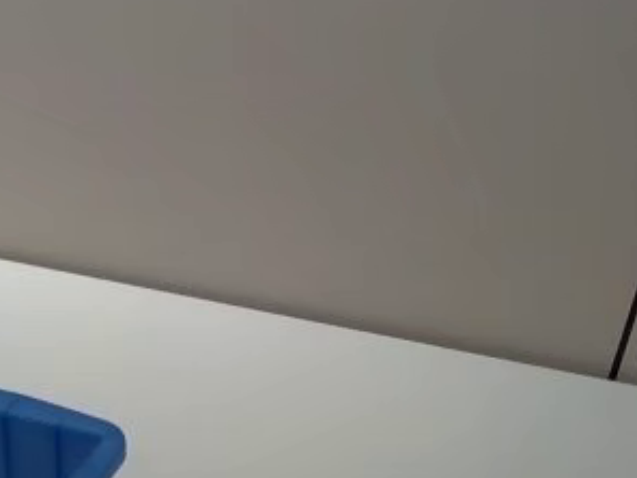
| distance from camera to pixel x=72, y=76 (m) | 0.547 |
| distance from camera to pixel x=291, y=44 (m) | 0.513 |
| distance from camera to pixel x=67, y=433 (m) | 0.317 |
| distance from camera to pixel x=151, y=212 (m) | 0.570 |
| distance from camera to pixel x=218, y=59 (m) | 0.524 |
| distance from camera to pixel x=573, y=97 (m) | 0.492 |
